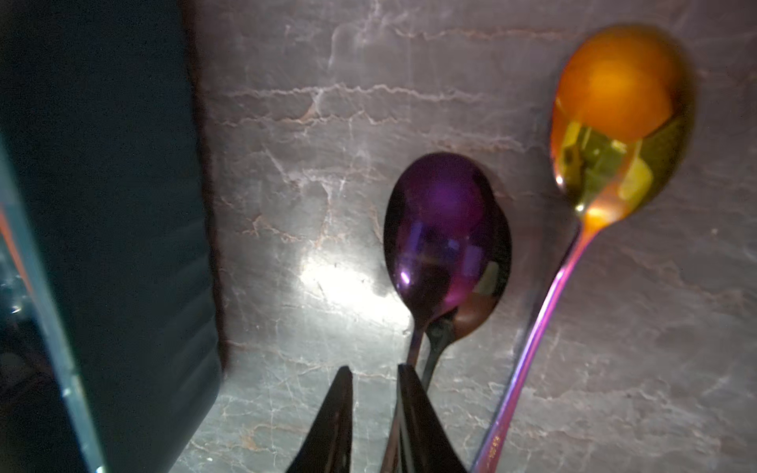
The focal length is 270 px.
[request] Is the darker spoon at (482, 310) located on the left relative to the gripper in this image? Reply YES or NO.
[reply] NO
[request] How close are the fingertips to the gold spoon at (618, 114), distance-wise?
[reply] ~11.0cm
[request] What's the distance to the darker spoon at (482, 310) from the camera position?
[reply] ~10.2cm
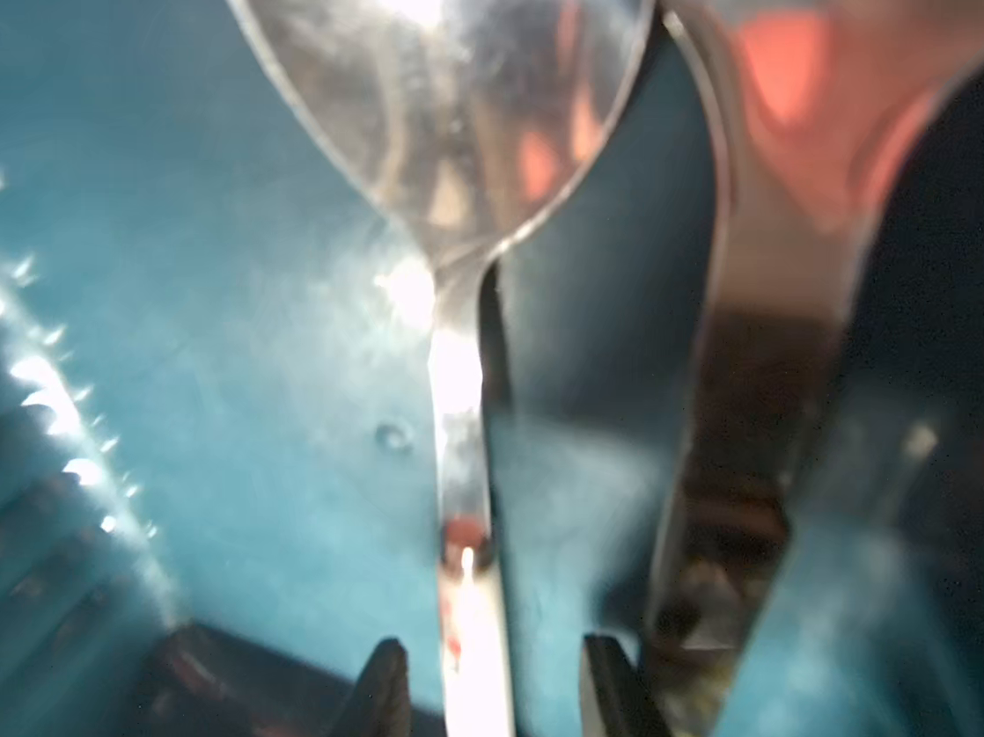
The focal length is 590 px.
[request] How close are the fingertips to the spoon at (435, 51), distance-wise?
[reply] ~8.6cm
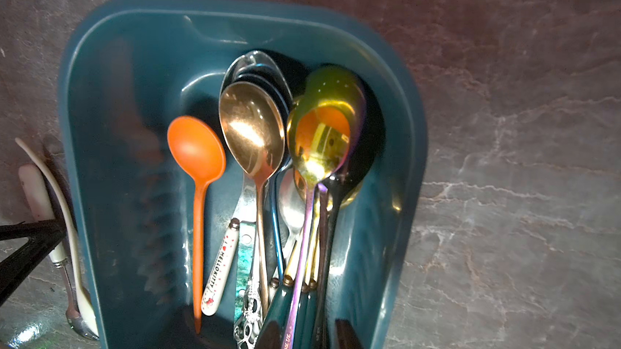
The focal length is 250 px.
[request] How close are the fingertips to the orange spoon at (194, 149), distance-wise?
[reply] ~12.4cm
